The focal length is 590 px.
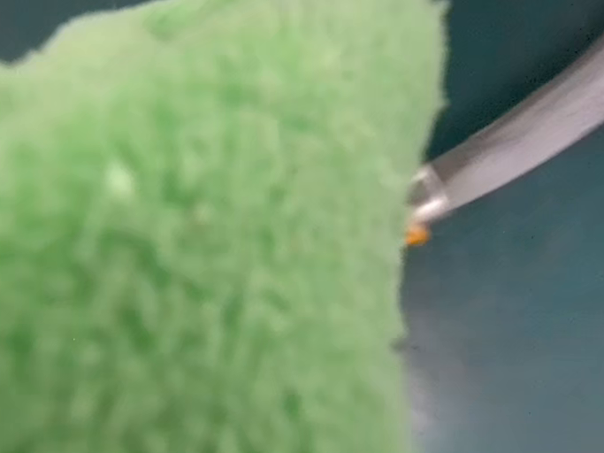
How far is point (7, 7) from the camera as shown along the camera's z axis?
176mm

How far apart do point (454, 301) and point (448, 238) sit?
0.060 feet

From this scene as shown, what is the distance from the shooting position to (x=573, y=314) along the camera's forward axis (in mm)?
187

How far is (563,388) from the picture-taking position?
192 mm

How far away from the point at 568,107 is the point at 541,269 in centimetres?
4.2

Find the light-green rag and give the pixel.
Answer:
(25,359)

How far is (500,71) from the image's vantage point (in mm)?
173

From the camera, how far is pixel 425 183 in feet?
0.581

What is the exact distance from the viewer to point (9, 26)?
0.177m

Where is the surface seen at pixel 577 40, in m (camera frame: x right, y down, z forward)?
(0.069, -0.045, 0.170)

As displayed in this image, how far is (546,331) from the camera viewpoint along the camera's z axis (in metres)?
0.189

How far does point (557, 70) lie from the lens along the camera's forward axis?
17.2 cm

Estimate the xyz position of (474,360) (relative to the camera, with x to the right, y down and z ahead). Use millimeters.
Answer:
(50, 38, 192)
